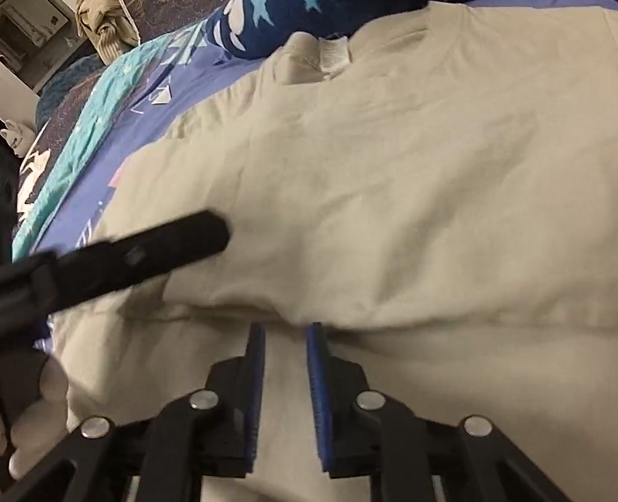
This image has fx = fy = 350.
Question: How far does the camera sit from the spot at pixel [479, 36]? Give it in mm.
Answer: Approximately 168 mm.

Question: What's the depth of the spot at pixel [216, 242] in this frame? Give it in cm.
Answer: 13.5 cm from the camera.

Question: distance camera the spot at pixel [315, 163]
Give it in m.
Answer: 0.179 m, roughly.

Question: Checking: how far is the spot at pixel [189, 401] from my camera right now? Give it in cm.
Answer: It's roughly 7.7 cm from the lens.

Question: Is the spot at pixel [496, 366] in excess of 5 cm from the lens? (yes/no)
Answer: yes

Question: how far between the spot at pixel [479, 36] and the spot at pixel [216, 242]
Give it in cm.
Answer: About 19.4 cm apart.

